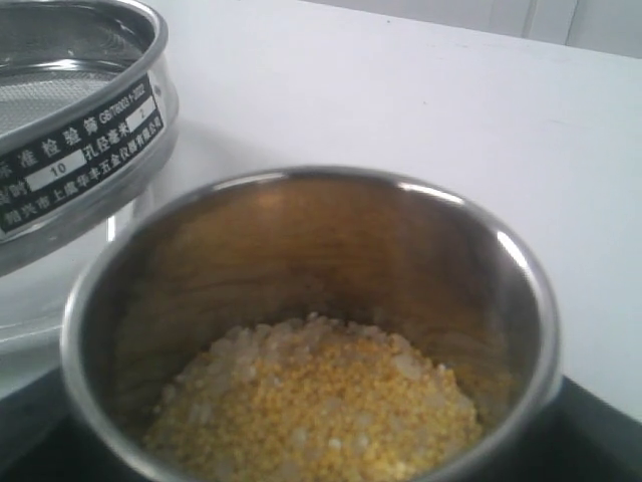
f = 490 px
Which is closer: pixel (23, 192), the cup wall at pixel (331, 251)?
the cup wall at pixel (331, 251)
